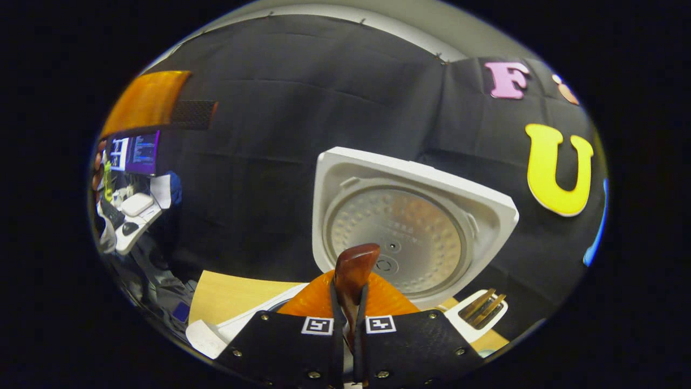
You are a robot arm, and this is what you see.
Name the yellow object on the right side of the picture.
It is a large yellow letter U.
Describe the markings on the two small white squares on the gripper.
They have black-and-white blocky square patterns, like fiducial markers.
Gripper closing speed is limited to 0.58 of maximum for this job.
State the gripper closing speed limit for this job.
The gripper closing speed is limited to 0.58 of maximum.
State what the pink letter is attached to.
The pink letter is on the black cloth backdrop.
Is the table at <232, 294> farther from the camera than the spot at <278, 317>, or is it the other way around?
The table at <232, 294>.
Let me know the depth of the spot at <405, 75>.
71.8 cm.
